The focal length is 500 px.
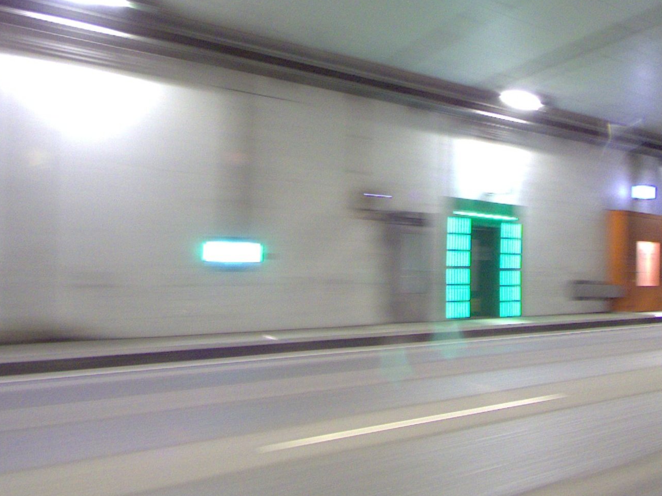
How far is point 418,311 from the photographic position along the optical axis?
10.4 m

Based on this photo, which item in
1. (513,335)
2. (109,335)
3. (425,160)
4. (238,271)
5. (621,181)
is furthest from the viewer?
(621,181)

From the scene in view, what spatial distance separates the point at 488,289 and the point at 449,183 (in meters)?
2.72

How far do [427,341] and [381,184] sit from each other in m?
3.18

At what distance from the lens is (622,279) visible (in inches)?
519

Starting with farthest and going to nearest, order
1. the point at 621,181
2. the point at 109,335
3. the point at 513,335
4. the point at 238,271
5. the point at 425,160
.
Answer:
1. the point at 621,181
2. the point at 425,160
3. the point at 513,335
4. the point at 238,271
5. the point at 109,335

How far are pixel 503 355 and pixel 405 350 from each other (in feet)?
4.90

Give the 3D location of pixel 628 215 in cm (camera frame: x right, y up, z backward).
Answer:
(813, 84, -1336)

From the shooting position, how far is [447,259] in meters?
10.9

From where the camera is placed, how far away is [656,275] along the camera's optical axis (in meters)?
13.9

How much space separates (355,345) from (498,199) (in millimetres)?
5561

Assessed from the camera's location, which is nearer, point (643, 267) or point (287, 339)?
point (287, 339)

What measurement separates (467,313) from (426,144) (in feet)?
12.9

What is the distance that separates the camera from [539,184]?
12.3 metres

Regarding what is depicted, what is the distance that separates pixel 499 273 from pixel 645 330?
3.20 m

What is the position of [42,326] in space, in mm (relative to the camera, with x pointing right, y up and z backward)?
(-4096, -1080, -7413)

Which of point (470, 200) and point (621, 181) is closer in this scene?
point (470, 200)

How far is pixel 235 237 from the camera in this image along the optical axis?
8711 mm

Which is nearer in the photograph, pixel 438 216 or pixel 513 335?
pixel 513 335

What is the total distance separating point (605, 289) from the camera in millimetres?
12958

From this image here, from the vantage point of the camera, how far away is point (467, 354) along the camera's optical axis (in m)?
7.63

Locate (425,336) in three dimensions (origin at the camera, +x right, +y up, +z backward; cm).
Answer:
(172, -154, -904)

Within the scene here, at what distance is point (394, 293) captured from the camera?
10156 millimetres
